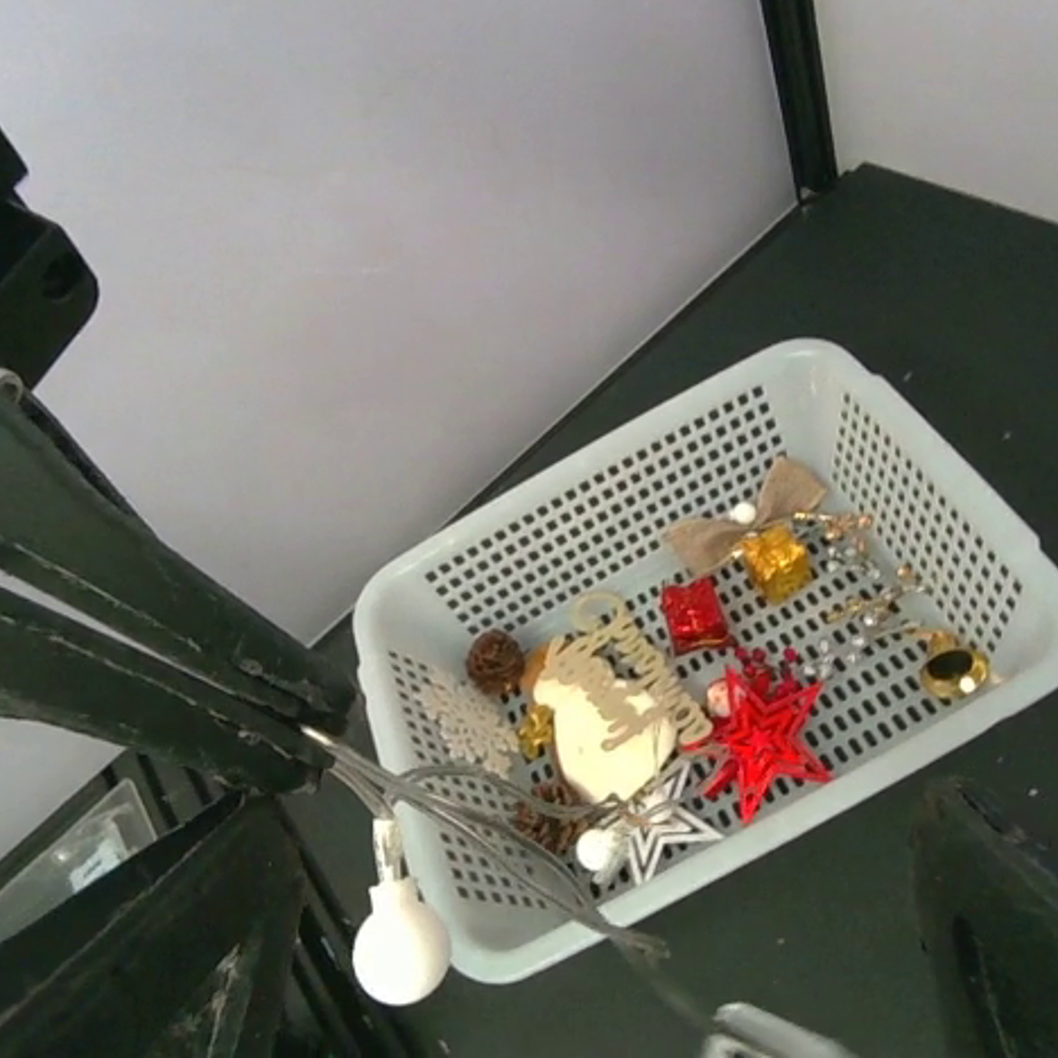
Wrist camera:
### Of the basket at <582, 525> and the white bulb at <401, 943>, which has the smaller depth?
The white bulb is closer to the camera.

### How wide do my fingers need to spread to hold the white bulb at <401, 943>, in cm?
The white bulb at <401, 943>: about 1.5 cm.

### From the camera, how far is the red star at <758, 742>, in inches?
Roughly 20.0 in.

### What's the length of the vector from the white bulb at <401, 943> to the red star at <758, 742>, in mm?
I'd say 398 mm.

